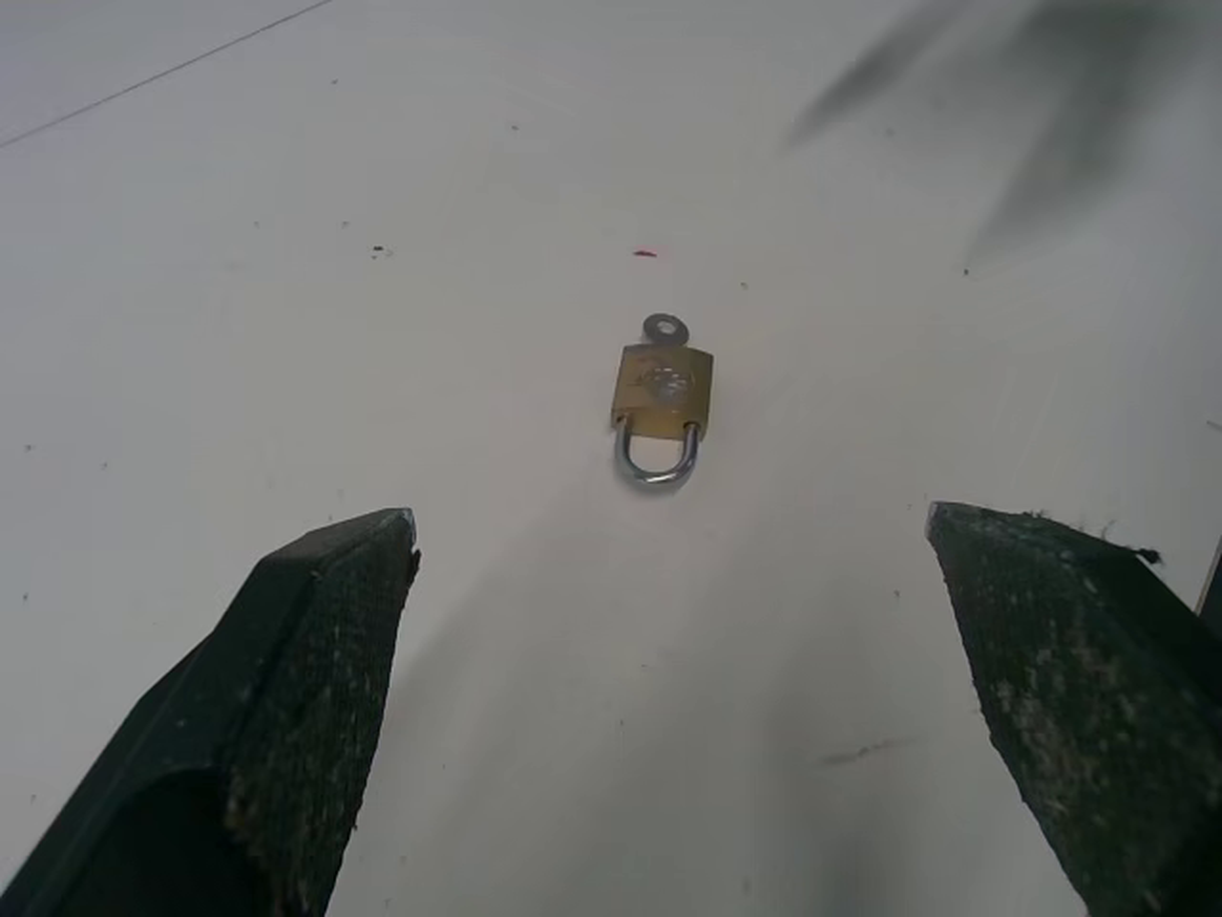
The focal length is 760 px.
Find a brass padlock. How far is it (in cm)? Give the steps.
Location: (663, 383)
Opposite edges: (615, 394), (710, 406)
Span in pixels = sqrt((710 - 615)^2 + (406 - 394)^2) = 96 px
Real span: about 2.2 cm
Depth = focal length * real span / span in pixels = 760 * 2.2 / 96 = 17.4 cm
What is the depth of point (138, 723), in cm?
6.0
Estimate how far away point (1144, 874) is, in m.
0.063
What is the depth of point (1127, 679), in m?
0.065
